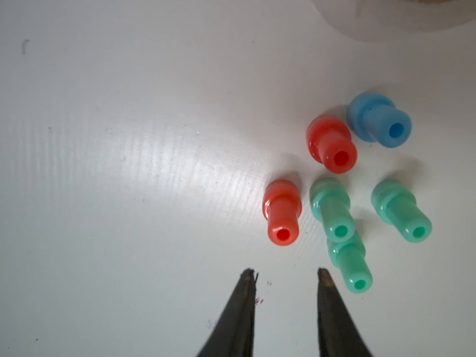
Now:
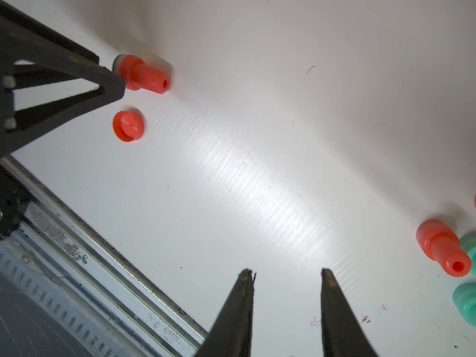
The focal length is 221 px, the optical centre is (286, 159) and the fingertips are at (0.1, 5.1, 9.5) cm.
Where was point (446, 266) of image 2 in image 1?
[272, 236]
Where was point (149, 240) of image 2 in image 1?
out of view
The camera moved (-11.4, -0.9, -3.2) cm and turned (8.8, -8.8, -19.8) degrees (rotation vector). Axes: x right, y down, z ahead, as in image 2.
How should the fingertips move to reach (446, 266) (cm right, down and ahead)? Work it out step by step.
In image 1: (272, 236)
Lens distortion: small
With the camera's turn undone = (272, 236) rotated by (-8.8, 8.8, 19.8) degrees = (273, 271)
Shift in x = 273 − 446 = -173 px
Pixels from centre = 273 − 286 = -13 px
Depth = (focal length × move right − pixels from centre × move ahead) ÷ shift = (221 × (-11.4) − (-13) × (-3.2)) ÷ (-173) = (-2519.4 − 41.6) ÷ (-173) = -2561 ÷ (-173) = 14.8 cm
Right of the camera ≈ 10.7 cm
Down from the camera ≈ 6.7 cm
From the fingertips = (right, down, depth) − fingertips = (10.7, 6.7, 14.8) − (0.1, 5.1, 9.5) = (10.6, 1.6, 5.3) cm
Is that point where the fingertips would close? no
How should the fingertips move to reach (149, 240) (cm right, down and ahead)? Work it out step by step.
In image 1: out of view, so can't triangulate
Depth ≈ 22.6 cm
Right of the camera ≈ -14.1 cm
Down from the camera ≈ 7.8 cm
From the fingertips = (right, down, depth) − fingertips = (-14.1, 7.8, 22.6) − (0.1, 5.1, 9.5) = (-14.2, 2.7, 13.1) cm
Is that point where the fingertips would close? no
